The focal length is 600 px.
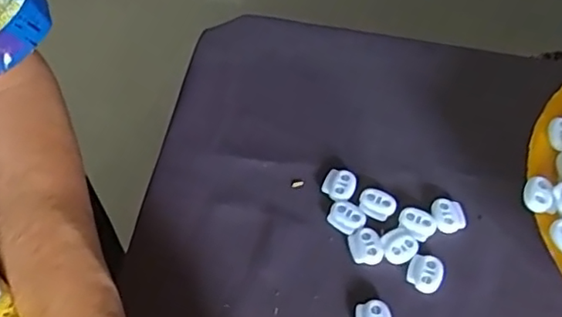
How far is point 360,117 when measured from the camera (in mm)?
412

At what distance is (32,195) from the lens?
0.274m

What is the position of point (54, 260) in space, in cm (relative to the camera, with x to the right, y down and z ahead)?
(-9.8, 4.4, 25.8)

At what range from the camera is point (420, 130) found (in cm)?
40.9

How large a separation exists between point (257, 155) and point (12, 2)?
0.175 meters

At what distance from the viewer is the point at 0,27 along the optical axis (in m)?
0.260

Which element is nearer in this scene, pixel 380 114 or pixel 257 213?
pixel 257 213

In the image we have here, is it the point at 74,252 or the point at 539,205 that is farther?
the point at 539,205

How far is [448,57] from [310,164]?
14.1 centimetres

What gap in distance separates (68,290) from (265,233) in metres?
0.135

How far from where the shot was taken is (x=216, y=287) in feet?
1.110

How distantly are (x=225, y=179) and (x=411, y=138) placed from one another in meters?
0.130

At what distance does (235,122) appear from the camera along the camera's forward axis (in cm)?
39.9

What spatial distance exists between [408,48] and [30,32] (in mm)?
269

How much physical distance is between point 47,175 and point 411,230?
206 mm

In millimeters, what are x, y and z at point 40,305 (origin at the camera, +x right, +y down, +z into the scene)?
(-101, 62, 251)

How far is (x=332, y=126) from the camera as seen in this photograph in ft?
1.329

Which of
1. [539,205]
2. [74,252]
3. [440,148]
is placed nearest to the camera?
[74,252]

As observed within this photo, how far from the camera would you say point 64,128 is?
0.992ft

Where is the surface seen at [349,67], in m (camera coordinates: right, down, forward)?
(0.050, -0.066, 0.434)

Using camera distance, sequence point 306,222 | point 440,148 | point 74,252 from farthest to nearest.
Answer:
point 440,148 → point 306,222 → point 74,252

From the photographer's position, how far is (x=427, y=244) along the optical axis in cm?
35.6
